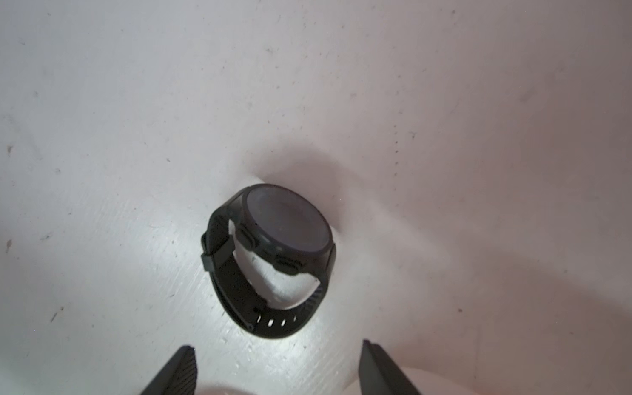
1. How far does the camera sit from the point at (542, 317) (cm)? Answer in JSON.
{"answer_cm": 14.2}
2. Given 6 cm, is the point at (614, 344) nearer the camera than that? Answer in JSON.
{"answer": false}
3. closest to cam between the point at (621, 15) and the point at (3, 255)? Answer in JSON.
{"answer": "point at (621, 15)"}
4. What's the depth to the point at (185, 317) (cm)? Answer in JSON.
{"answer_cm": 16.4}
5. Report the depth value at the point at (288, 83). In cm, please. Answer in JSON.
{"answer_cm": 13.8}
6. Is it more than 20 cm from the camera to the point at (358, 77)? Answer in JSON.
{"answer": false}
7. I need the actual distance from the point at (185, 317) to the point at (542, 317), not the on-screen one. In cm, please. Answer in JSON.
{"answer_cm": 18.2}
